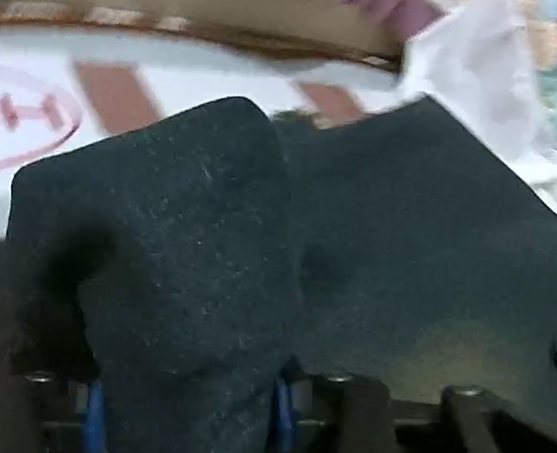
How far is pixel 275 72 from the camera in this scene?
1.424 feet

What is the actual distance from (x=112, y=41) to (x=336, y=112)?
0.17m

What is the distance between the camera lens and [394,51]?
0.56 metres

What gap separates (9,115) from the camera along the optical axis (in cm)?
25.7

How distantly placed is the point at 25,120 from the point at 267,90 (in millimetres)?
188

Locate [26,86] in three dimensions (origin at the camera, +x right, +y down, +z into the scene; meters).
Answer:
(-0.127, -0.072, 0.278)

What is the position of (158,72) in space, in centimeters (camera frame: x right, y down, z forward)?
(-7.2, -9.4, 34.9)

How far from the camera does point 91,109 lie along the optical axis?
292 millimetres

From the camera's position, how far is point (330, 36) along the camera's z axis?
1.678 ft

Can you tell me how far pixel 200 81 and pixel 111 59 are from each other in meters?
0.06

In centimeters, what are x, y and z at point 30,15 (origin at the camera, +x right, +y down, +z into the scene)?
(-14.7, -12.9, 32.1)

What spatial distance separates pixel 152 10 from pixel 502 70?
12.77 inches

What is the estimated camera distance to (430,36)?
0.53 metres

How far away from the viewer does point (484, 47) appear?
0.51m

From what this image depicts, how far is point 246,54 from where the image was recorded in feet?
1.41

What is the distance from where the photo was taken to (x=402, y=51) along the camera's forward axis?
563 millimetres

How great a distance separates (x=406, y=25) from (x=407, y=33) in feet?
0.03
